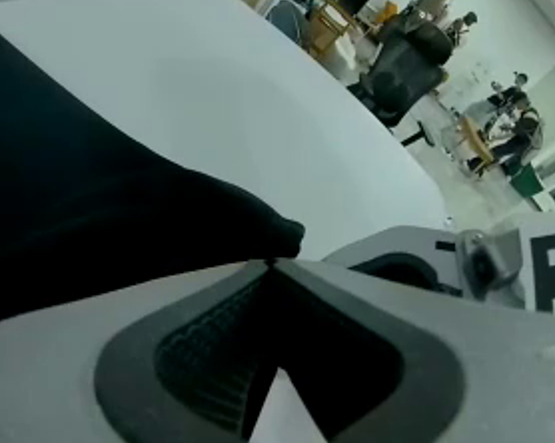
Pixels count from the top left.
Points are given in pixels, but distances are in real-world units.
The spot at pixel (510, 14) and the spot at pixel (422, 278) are five hundred seventeen centimetres apart.
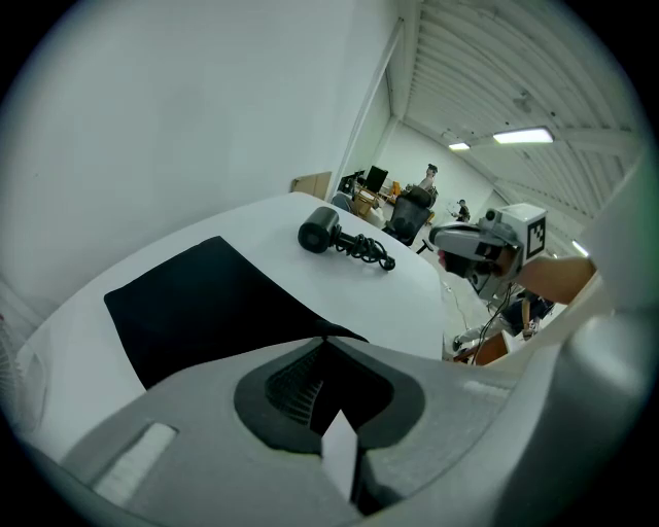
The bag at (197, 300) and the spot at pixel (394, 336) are thirty-two centimetres apart.
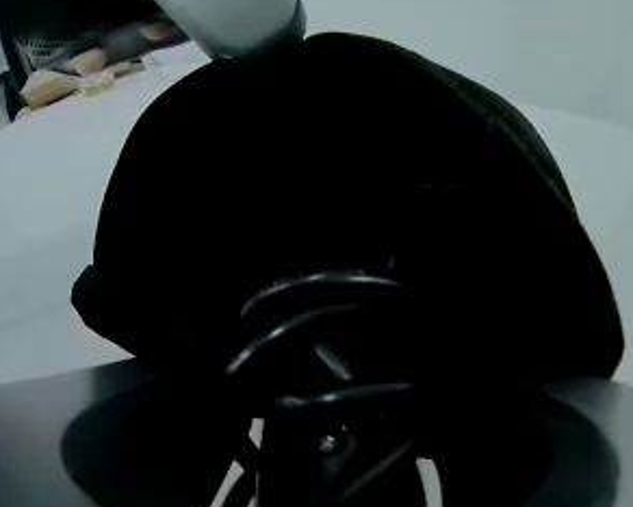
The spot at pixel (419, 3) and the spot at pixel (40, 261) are fifty-four centimetres apart.
